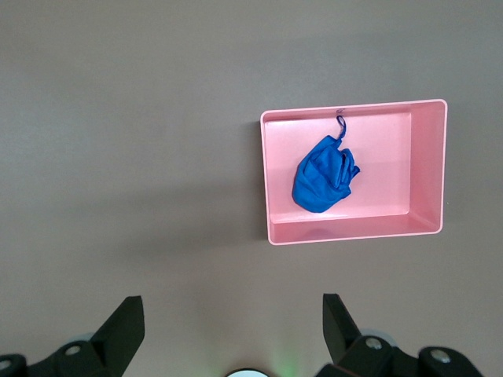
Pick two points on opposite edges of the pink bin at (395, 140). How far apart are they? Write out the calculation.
Actual span: about 33.1 cm
Opposite edges: (265, 178), (444, 166)
Apparent span = sqrt((444 - 265)^2 + (178 - 166)^2) = 179 px
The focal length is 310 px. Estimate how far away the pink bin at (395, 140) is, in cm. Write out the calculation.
Distance = focal length * actual span / apparent span = 310 * 33.1 / 179 = 57.3 cm
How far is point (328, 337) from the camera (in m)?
0.14
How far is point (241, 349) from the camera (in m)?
0.71
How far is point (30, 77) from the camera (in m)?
0.60
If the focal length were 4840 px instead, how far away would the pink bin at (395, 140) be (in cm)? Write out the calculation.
Distance = focal length * actual span / apparent span = 4840 * 33.1 / 179 = 895.0 cm
